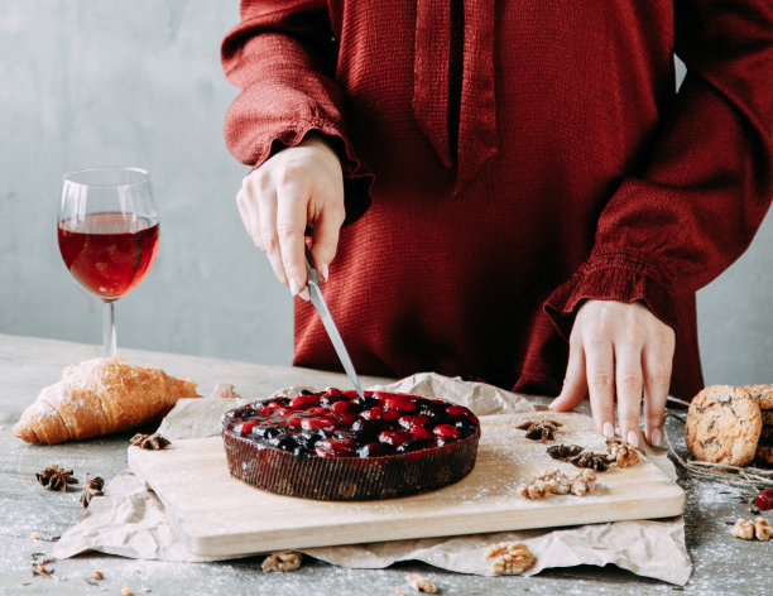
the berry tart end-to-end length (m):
0.2
